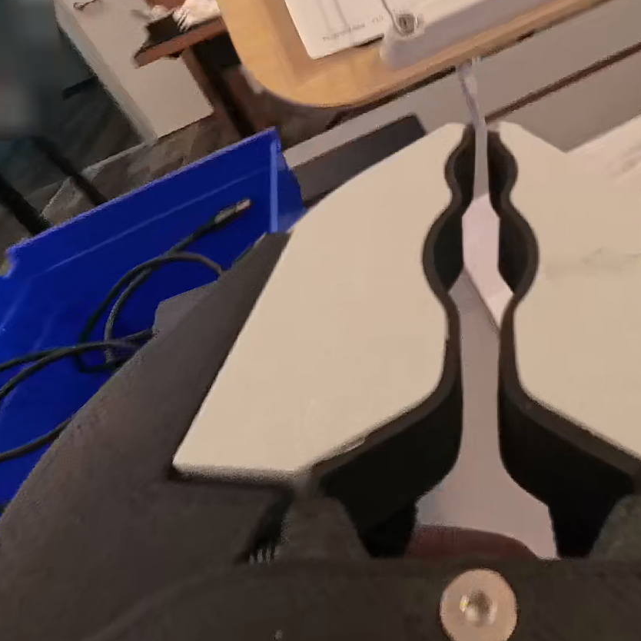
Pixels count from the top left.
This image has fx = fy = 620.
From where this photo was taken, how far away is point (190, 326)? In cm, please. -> around 8.8cm
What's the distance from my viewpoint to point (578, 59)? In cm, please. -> around 54.7cm
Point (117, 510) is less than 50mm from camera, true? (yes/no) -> no
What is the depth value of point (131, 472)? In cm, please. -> around 7.5cm
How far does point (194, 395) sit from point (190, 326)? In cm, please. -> around 1.2cm
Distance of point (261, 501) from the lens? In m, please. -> around 0.069m
